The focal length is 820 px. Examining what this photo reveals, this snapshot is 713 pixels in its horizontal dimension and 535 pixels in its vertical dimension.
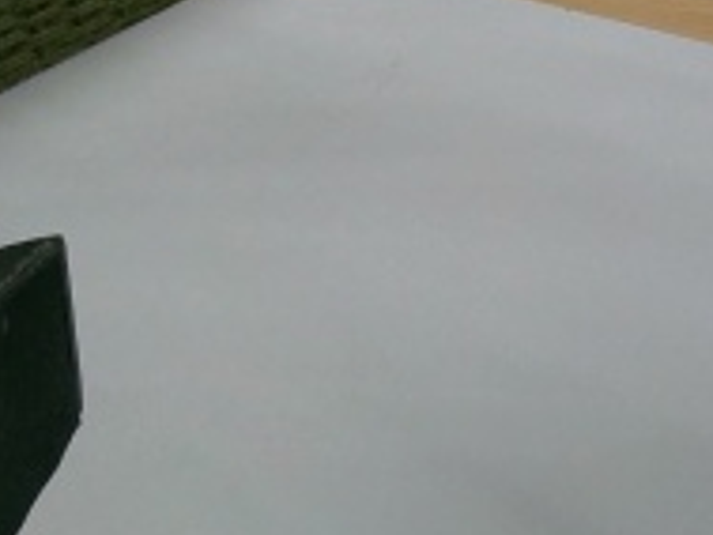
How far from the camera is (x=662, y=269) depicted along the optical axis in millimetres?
295

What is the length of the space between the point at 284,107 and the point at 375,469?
0.215 metres

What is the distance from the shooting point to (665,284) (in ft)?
0.951

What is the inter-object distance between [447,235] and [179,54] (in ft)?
0.735

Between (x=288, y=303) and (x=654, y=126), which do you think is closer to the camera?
(x=288, y=303)

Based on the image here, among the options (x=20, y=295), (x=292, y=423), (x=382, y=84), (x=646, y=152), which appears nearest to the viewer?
(x=20, y=295)

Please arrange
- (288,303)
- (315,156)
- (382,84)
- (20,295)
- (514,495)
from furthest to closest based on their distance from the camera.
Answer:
(382,84) > (315,156) > (288,303) > (514,495) > (20,295)

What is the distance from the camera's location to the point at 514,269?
0.305m

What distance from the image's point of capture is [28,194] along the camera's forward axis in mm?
380

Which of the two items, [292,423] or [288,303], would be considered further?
[288,303]

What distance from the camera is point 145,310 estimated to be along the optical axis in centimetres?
31.3

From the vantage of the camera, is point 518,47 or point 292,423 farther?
point 518,47

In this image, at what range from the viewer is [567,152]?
0.352 metres

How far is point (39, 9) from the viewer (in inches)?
17.81

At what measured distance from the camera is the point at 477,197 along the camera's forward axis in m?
0.337

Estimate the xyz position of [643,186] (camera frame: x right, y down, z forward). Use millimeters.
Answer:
(116, -33, 329)

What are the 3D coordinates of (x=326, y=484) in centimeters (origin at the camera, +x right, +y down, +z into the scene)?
(-0.9, 6.4, 24.9)

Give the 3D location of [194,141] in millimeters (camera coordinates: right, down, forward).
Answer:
(-78, -62, 395)

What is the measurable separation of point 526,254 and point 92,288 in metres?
0.170

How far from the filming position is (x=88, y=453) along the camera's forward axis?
0.877 feet

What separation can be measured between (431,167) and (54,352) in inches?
11.03

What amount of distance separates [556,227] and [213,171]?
157 mm

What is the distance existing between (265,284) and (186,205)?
68 mm
